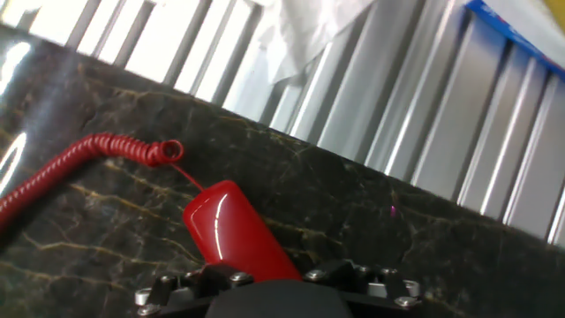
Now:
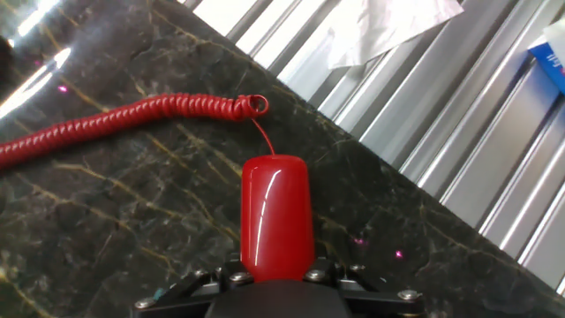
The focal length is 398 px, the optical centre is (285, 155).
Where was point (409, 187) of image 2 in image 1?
[376, 177]
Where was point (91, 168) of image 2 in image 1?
[72, 241]
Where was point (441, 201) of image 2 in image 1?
[412, 182]
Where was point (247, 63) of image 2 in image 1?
[190, 101]
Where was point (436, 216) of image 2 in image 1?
[409, 198]
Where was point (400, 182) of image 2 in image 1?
[366, 175]
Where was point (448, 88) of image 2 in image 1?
[393, 69]
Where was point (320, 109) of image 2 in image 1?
[272, 124]
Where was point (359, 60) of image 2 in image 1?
[296, 69]
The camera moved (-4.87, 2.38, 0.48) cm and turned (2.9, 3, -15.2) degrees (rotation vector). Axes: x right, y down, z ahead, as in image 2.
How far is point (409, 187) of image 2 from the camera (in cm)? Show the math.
Same point in image 1: (376, 177)
Lens distortion: small
Without the rotation = (376, 177) rotated by (-2.9, -3, 15.2) degrees = (343, 217)
Shift in x = 343 − 409 = -66 px
Pixels from centre = 343 − 285 = 58 px
Depth = (focal length × move right − pixels from centre × move ahead) ÷ shift = (398 × (-4.87) − 58 × 0.48) ÷ (-66) = (-1938.26 − 27.84) ÷ (-66) = -1966.1 ÷ (-66) = 29.8 cm
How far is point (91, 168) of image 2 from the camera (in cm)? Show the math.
Same point in image 1: (72, 241)
Lens distortion: small
Without the rotation = (72, 241) rotated by (-2.9, -3, 15.2) degrees = (24, 201)
Shift in x = 24 − 91 = -67 px
Pixels from centre = 24 − 285 = -261 px
Depth = (focal length × move right − pixels from centre × move ahead) ÷ shift = (398 × (-4.87) − (-261) × 0.48) ÷ (-67) = (-1938.26 − (-125.28)) ÷ (-67) = -1812.98 ÷ (-67) = 27.1 cm
